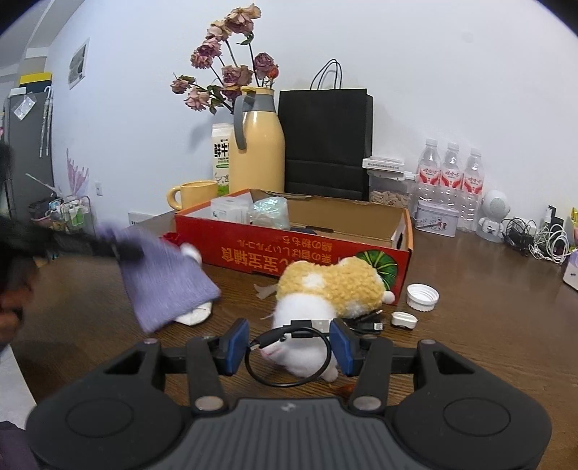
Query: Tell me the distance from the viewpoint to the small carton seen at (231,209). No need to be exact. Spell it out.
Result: Three hundred seventy-three millimetres
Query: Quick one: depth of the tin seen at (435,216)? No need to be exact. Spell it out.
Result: Five hundred fifty-two millimetres
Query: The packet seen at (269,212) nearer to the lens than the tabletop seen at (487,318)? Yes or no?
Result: No
